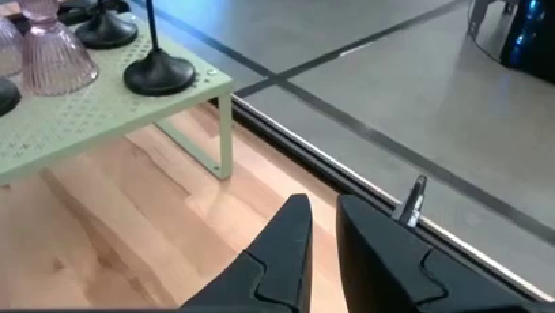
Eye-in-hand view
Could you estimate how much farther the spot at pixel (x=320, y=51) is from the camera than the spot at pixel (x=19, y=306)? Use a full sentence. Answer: The spot at pixel (x=320, y=51) is more remote from the camera than the spot at pixel (x=19, y=306) by 86.8 in.
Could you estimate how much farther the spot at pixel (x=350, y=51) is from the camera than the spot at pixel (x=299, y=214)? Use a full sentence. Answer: The spot at pixel (x=350, y=51) is more remote from the camera than the spot at pixel (x=299, y=214) by 99.5 in.
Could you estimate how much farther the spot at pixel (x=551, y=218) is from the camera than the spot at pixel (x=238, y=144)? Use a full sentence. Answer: The spot at pixel (x=551, y=218) is more remote from the camera than the spot at pixel (x=238, y=144) by 41.9 in.
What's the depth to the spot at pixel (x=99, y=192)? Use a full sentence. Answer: By my estimate, the spot at pixel (x=99, y=192) is 19.7 in from the camera.
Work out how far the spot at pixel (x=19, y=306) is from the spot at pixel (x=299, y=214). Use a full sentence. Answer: The distance of the spot at pixel (x=19, y=306) from the spot at pixel (x=299, y=214) is about 15.7 in.
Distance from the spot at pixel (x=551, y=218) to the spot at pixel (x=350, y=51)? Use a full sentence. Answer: The real-world distance between the spot at pixel (x=350, y=51) and the spot at pixel (x=551, y=218) is approximately 56.6 in.
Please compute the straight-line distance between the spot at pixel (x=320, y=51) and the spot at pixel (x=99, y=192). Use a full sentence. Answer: The distance separating the spot at pixel (x=320, y=51) and the spot at pixel (x=99, y=192) is roughly 88.5 in.
